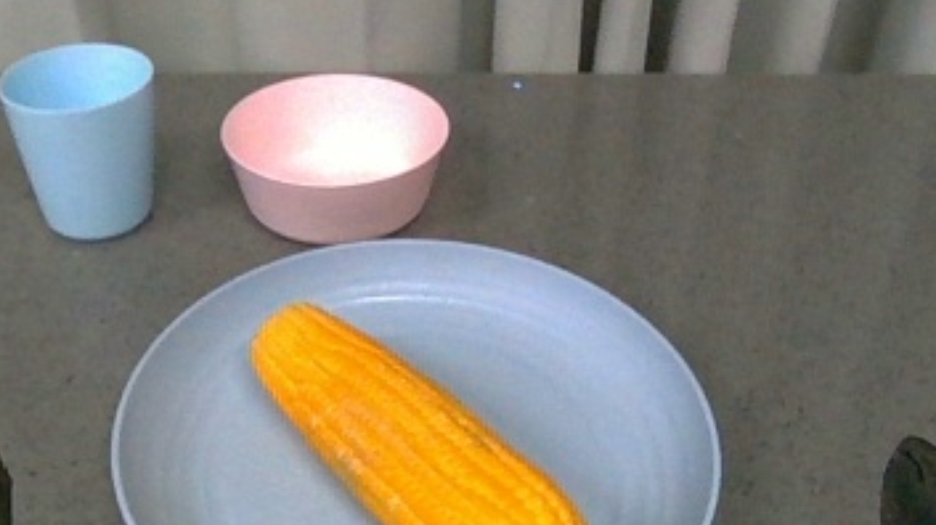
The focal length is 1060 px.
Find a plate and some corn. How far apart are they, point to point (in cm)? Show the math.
Plate: pixel (239, 521), depth ≈ 38.3 cm
Corn: pixel (470, 507), depth ≈ 33.8 cm
Difference across the image ≈ 8.0 cm
Depth difference = 38.3 - 33.8 = 4.5 cm
Distance = √(difference across the image² + depth difference²) = √(8.0² + 4.5²) = 9.2 cm
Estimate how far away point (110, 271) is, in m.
0.524
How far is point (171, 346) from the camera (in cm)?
42.9
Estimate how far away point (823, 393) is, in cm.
44.6
